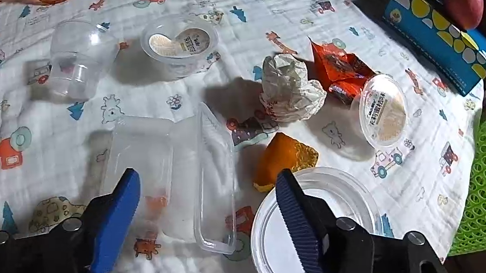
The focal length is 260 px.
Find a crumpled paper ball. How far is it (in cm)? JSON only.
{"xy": [288, 90], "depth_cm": 18.4}
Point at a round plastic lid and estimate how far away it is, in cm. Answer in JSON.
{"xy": [280, 250], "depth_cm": 14.8}
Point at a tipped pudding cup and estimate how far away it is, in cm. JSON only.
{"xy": [382, 111], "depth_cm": 20.3}
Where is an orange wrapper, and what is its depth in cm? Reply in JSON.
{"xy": [339, 71], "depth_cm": 23.4}
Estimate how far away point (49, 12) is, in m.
0.284
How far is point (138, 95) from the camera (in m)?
0.224
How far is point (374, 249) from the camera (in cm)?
6.1
